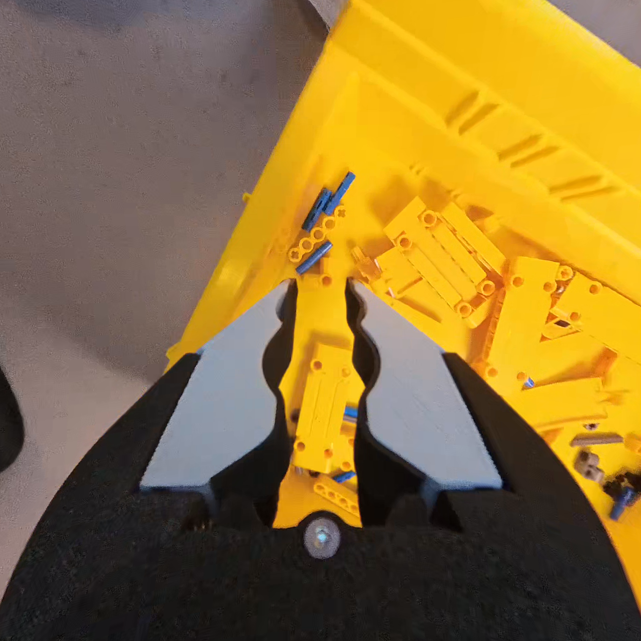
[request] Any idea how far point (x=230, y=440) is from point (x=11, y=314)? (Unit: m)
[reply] around 0.206 m
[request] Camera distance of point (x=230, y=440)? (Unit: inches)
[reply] around 2.8 in
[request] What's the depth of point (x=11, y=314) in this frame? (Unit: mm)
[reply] around 199 mm
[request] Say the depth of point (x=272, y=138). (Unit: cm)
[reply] around 17.4 cm
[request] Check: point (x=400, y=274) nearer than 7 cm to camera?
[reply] no
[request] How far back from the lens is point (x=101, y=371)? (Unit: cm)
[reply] around 20.6 cm
